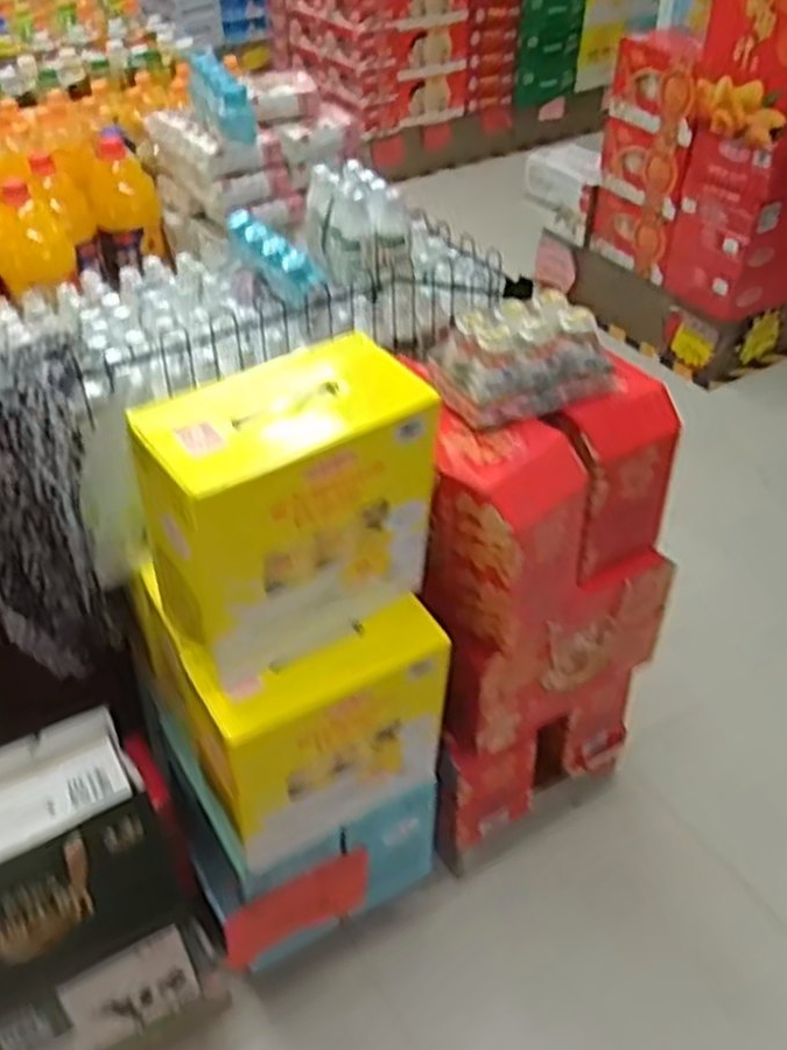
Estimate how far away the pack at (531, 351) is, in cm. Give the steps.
Edges: (431, 383), (600, 332)
Actual size ≈ 21.2 cm
Size in pixels = √((600 - 431)² + (383 - 332)²) = 177 px
Focal length ≈ 900 px
Depth = focal length · actual size / size in pixels = 900 · 21.2 / 177 = 107.8 cm
